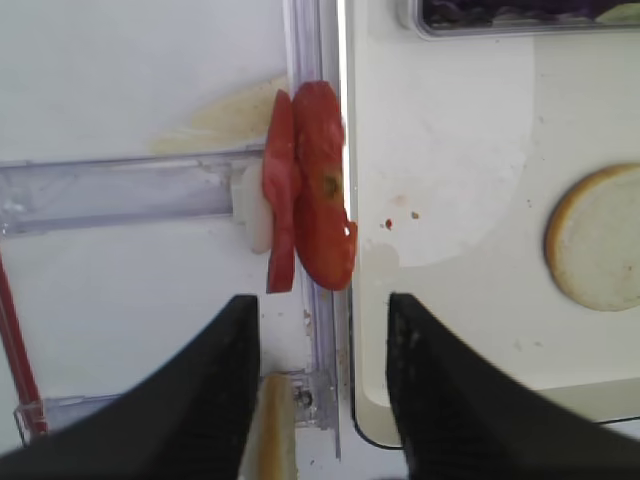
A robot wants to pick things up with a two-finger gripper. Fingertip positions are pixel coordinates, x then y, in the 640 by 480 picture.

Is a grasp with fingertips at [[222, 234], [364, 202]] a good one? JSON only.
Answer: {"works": true}

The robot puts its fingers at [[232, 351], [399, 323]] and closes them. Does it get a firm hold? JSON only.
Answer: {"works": false, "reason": "misses"}

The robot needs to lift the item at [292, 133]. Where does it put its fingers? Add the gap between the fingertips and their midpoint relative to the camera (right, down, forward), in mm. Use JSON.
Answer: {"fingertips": [[208, 197], [367, 178]], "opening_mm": 73, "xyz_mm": [-15, -13, 224]}

